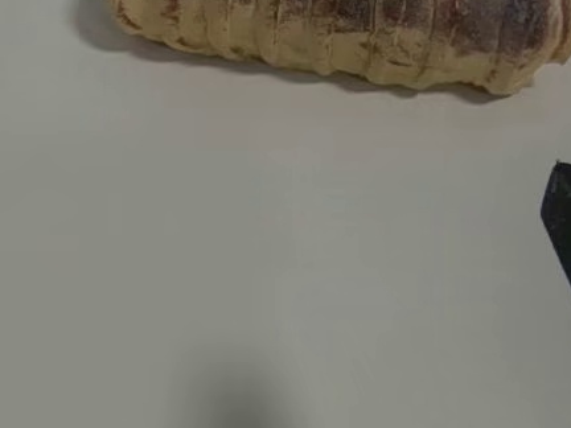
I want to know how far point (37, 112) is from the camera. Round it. Depth: 26 cm.
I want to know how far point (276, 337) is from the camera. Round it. Depth: 21 cm.
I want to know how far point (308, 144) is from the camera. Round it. Depth: 25 cm.
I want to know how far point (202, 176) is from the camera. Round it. Depth: 24 cm.
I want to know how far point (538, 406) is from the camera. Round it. Depth: 20 cm.
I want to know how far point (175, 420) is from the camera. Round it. Depth: 19 cm.
